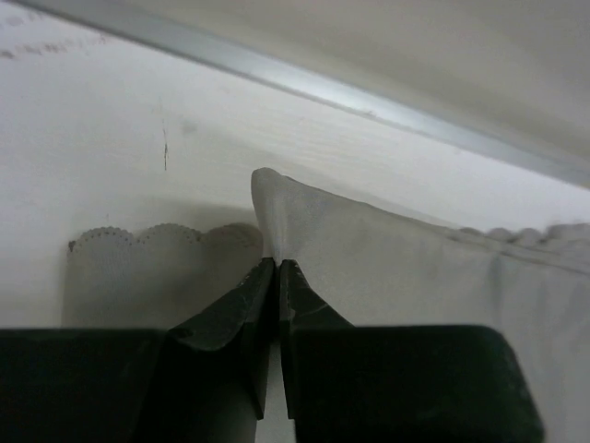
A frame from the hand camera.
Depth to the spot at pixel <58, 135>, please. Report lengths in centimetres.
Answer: Estimated at 19.1 centimetres.
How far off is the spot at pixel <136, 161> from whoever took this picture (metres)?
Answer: Approximately 0.202 metres.
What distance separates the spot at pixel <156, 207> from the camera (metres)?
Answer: I'd say 0.201 metres.
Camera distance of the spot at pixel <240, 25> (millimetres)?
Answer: It's about 221 millimetres away.
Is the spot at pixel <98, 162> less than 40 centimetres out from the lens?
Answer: Yes
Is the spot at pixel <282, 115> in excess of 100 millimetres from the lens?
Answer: Yes
